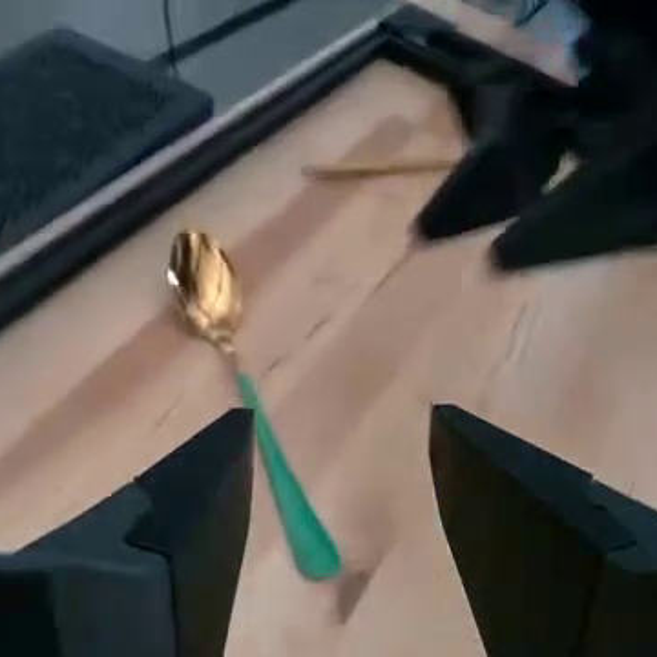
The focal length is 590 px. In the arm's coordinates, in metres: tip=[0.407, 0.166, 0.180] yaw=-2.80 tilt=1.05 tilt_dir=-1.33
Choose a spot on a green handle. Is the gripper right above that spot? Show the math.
Green handle: pixel (309, 539)
Where the gripper would land: (242, 650)
Error right in the image ≈ 0.029 m
Error up in the image ≈ 0.048 m
Image right, in the arm's axes = (cos(yaw), sin(yaw)) = (cos(-2.80), sin(-2.80)) = (-0.942, -0.335)
Image up, in the arm's axes = (-sin(yaw), cos(yaw)) = (0.335, -0.942)
Move = error right * image right + error up * image up = 0.029 * (-0.942, -0.335) + 0.048 * (0.335, -0.942) = (-0.011, -0.055) m
New position = tip + move = (0.407, 0.166) + (-0.011, -0.055) = (0.396, 0.111) m
Distance to move = sqrt((-0.011)^2 + (-0.055)^2) = 0.056 m
Lined up (within 0.02 m)? 0.056 >= 0.02, so no
